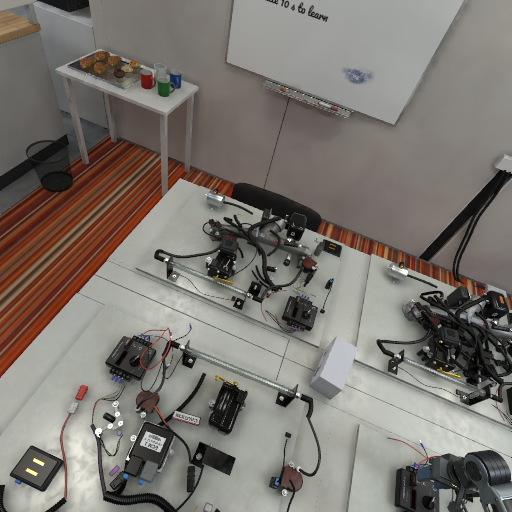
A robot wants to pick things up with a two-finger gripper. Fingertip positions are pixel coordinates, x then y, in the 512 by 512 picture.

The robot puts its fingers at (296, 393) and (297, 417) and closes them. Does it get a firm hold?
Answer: No

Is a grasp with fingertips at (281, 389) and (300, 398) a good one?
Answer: Yes

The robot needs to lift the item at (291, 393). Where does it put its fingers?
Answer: [[289, 407], [294, 381]]

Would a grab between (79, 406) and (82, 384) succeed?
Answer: No

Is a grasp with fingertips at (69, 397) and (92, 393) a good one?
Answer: Yes

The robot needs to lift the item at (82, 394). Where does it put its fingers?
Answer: [[73, 391], [90, 394]]

